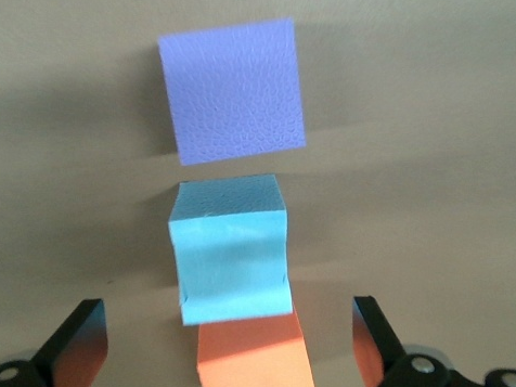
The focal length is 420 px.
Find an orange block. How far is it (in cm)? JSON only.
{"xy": [255, 369], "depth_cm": 22.9}
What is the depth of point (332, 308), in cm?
29.3
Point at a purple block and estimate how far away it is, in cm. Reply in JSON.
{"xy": [233, 91], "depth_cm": 18.1}
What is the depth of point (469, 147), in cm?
26.9
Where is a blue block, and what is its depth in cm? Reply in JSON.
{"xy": [231, 254], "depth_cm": 19.6}
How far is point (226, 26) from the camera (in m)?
0.235
